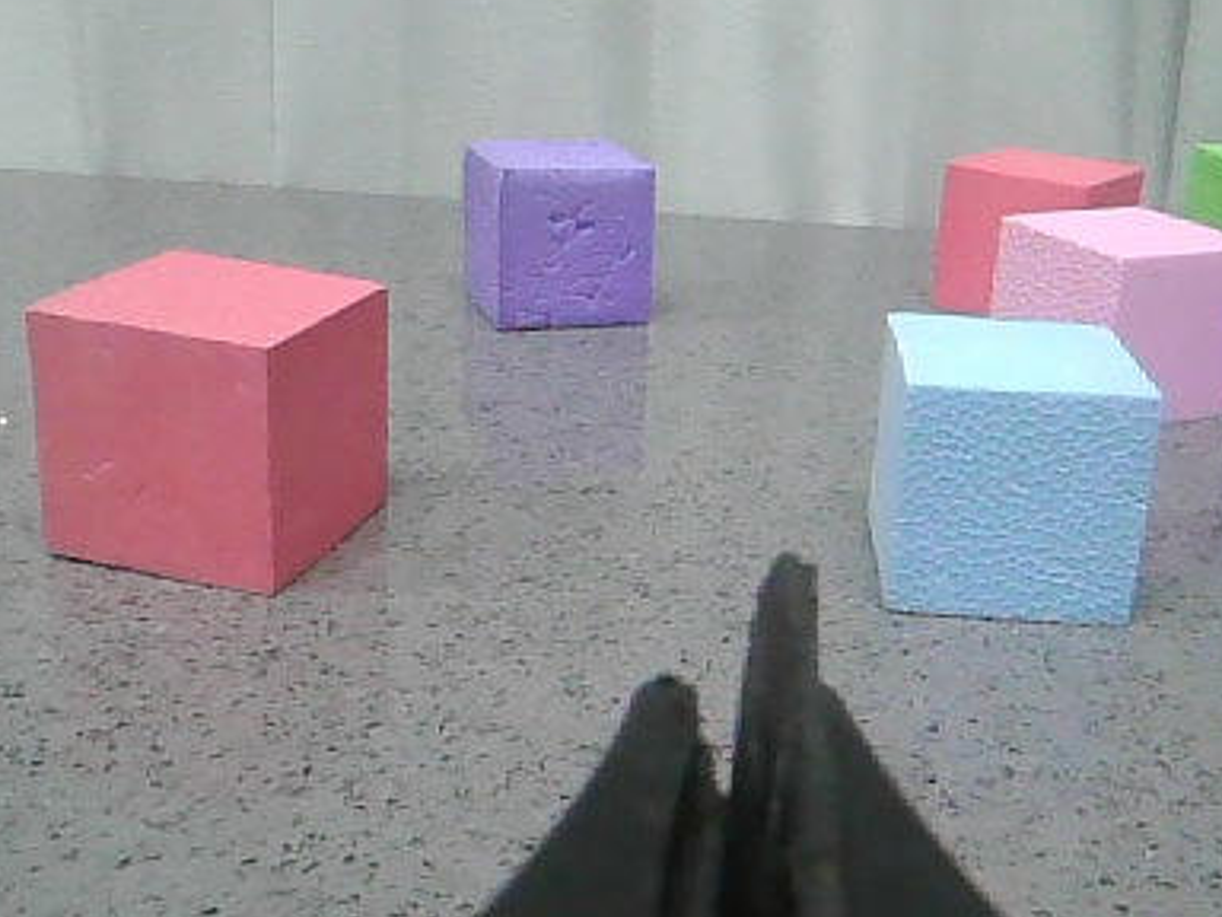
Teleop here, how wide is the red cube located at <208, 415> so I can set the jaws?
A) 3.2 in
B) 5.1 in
A
